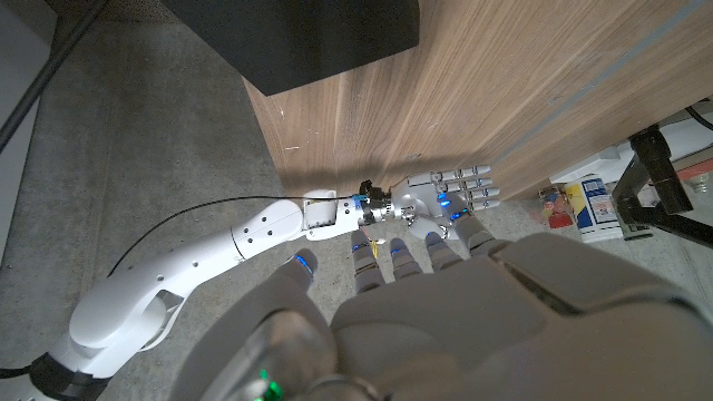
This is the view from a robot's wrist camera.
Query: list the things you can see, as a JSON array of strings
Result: ["grey robot hand", "white robot arm with silver hand", "wood-grain surface", "black box-like object", "black cables", "white container with blue and yellow label", "red item", "black bracket-like part", "grey floor"]
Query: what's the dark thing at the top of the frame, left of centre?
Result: It's a plain black box-like object on the wood-grain surface.
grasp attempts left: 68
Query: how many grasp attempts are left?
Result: 68 attempts
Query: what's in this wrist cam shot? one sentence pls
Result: A grey robot hand in the foreground reaches toward a wood-grain surface, with a white robot arm and its silver hand beyond it over a grey floor.
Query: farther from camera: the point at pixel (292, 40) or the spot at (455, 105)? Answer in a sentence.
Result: Given the point at pixel (292, 40) and the spot at (455, 105), the farther one from the lens is the spot at (455, 105).
